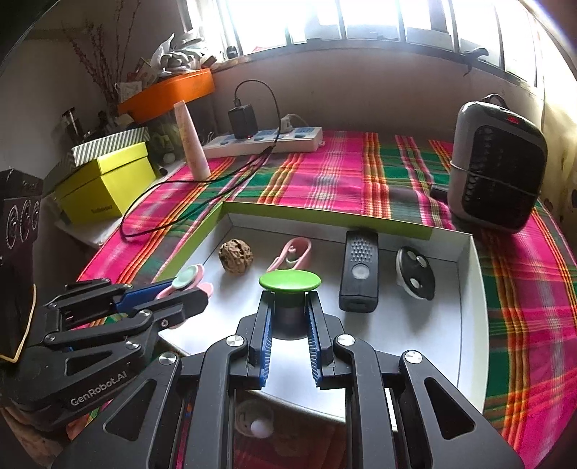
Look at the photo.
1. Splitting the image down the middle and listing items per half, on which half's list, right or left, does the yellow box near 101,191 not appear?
right
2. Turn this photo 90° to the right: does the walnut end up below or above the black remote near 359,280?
above
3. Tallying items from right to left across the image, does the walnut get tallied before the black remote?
no
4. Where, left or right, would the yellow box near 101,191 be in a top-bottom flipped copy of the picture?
left
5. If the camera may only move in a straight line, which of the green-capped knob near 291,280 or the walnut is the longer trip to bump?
the walnut
